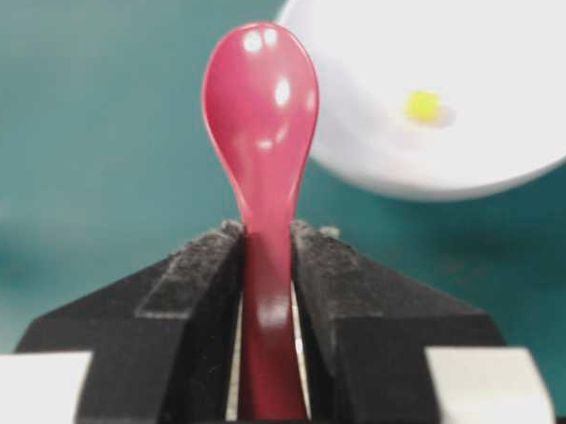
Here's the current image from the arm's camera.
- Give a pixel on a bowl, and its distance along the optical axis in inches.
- <453, 86>, 12.3 inches
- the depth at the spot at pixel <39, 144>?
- About 14.3 inches
